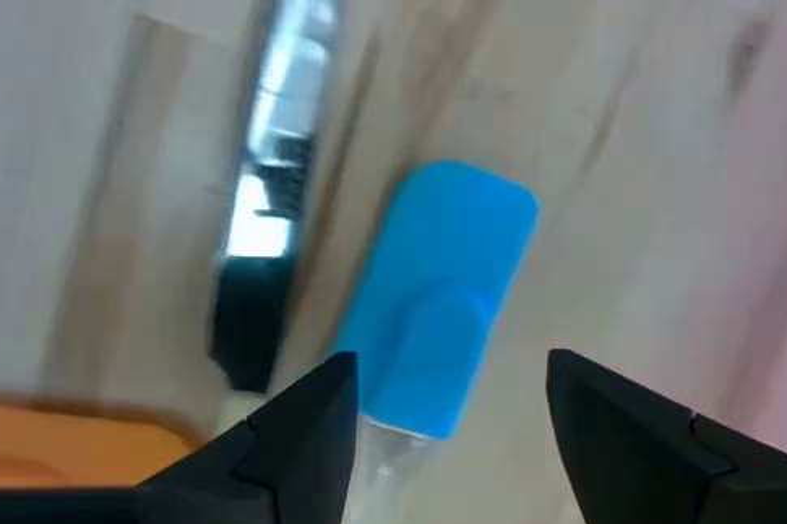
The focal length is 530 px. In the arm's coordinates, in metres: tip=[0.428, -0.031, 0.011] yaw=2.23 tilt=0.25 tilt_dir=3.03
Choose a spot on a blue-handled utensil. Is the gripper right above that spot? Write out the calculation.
Blue-handled utensil: pixel (440, 300)
Where the gripper would land: (450, 361)
Error right in the picture: about -0.002 m
Error up in the picture: about 0.014 m
Picture right, in the arm's axes = (cos(yaw), sin(yaw)) = (cos(2.23), sin(2.23)) = (-0.612, 0.790)
Picture up, in the arm's axes = (-sin(yaw), cos(yaw)) = (-0.790, -0.612)
Move = error right * picture right + error up * picture up = -0.002 * (-0.612, 0.790) + 0.014 * (-0.790, -0.612) = (-0.010, -0.010) m
Target = tip + move = (0.428, -0.031) + (-0.010, -0.010) = (0.418, -0.041) m
Distance to move = sqrt((-0.010)^2 + (-0.010)^2) = 0.014 m
Lined up (within 0.02 m)? 0.014 < 0.02, so yes
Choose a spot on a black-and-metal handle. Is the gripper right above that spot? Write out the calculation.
Black-and-metal handle: pixel (257, 278)
Where the gripper would land: (450, 361)
Error right in the picture: about -0.042 m
Error up in the picture: about 0.020 m
Picture right, in the arm's axes = (cos(yaw), sin(yaw)) = (cos(2.23), sin(2.23)) = (-0.612, 0.790)
Picture up, in the arm's axes = (-sin(yaw), cos(yaw)) = (-0.790, -0.612)
Move = error right * picture right + error up * picture up = -0.042 * (-0.612, 0.790) + 0.020 * (-0.790, -0.612) = (0.010, -0.045) m
Target = tip + move = (0.428, -0.031) + (0.010, -0.045) = (0.438, -0.076) m
Distance to move = sqrt(0.010^2 + (-0.045)^2) = 0.046 m
Lined up (within 0.02 m)? 0.046 >= 0.02, so no
